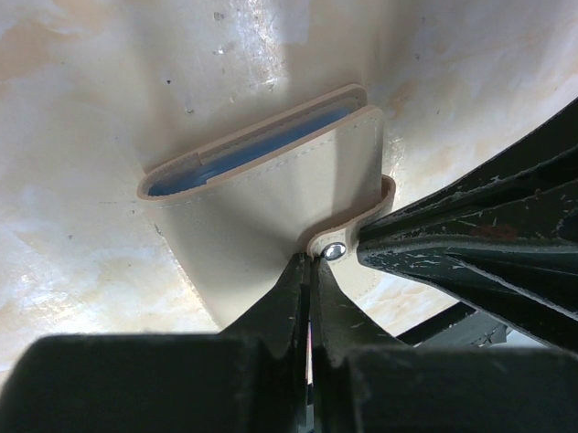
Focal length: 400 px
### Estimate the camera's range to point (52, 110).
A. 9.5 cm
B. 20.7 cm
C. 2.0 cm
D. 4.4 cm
A

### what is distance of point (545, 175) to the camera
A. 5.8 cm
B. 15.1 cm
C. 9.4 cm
C

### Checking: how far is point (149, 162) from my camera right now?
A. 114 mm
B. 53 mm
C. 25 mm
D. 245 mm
A

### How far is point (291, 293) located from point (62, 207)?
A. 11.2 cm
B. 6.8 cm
B

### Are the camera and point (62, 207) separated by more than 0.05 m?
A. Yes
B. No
A

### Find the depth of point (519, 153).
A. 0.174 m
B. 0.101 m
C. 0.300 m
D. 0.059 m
B

